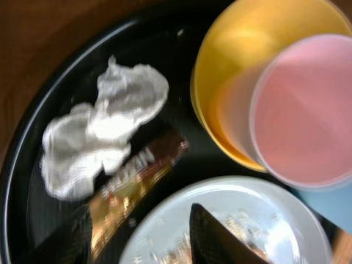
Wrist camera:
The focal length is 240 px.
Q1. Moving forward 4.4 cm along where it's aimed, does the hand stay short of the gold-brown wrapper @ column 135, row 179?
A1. yes

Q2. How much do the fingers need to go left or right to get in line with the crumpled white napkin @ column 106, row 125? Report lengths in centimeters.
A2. 2.6 cm left

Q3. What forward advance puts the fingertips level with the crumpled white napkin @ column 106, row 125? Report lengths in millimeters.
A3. roughly 85 mm

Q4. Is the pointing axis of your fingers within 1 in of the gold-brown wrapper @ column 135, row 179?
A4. no

